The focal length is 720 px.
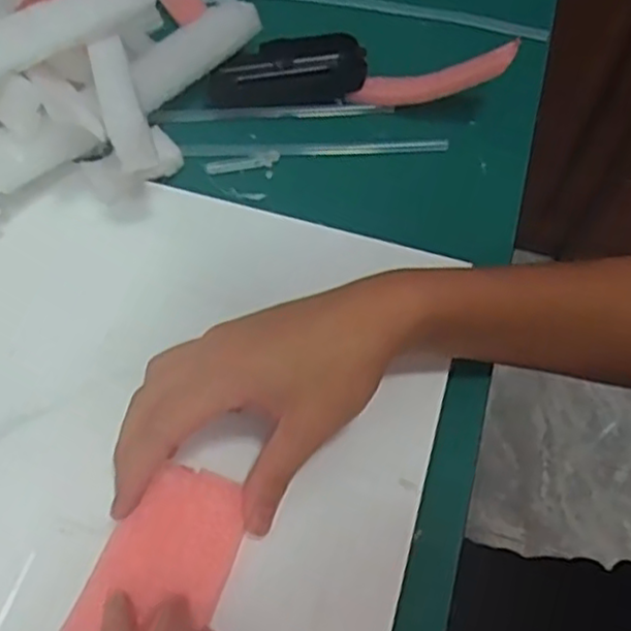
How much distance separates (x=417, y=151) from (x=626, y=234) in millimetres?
902

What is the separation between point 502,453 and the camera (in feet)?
3.848

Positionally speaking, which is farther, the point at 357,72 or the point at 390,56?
the point at 390,56

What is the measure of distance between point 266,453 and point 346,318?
73 millimetres

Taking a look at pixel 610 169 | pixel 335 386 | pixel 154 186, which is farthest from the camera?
pixel 610 169

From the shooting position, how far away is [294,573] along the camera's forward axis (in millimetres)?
349

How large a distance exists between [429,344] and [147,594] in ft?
0.577

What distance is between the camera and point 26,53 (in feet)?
1.345

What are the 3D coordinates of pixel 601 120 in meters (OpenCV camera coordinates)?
(0.430, -0.294, 1.085)

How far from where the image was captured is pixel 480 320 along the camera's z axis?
35.7cm

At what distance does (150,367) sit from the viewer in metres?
0.368

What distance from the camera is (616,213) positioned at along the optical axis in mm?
1231

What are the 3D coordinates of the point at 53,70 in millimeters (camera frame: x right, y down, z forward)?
(-168, -157, 450)

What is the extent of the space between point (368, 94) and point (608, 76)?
0.698 metres

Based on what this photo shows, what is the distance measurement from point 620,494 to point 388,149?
0.867 metres

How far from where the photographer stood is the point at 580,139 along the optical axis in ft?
3.688

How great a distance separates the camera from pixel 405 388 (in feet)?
1.294

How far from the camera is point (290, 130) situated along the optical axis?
0.499m

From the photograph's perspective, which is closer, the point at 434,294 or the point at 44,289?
the point at 434,294

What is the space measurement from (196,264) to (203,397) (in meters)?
0.131

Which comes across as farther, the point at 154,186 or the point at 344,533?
the point at 154,186

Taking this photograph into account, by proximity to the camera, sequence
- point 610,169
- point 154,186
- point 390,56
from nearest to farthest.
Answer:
1. point 154,186
2. point 390,56
3. point 610,169

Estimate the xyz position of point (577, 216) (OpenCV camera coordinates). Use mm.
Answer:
(453, -172, 1257)
